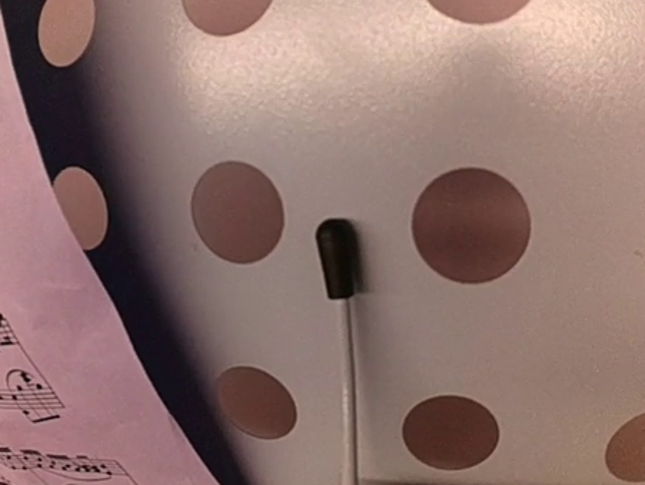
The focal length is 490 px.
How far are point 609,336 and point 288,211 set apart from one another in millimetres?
62

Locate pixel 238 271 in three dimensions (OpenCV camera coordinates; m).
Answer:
(-0.016, 0.005, 0.093)

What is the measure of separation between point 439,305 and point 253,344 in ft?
0.128

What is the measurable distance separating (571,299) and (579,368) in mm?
14

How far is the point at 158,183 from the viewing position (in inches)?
3.76

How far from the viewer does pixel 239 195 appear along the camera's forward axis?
90mm

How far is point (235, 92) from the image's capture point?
0.085 meters

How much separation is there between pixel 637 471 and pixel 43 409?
0.141 metres

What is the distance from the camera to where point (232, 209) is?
0.298ft

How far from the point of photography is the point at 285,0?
3.02 inches

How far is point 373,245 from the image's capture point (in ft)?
0.270

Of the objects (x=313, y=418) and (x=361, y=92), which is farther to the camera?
(x=313, y=418)

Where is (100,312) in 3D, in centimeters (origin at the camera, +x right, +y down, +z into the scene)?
(-4.3, 1.3, 8.7)

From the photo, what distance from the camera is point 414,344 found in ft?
0.279

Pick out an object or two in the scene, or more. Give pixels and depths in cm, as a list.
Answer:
- desk (581, 103): 6.8 cm

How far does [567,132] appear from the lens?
0.069 m

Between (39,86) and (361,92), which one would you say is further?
(39,86)
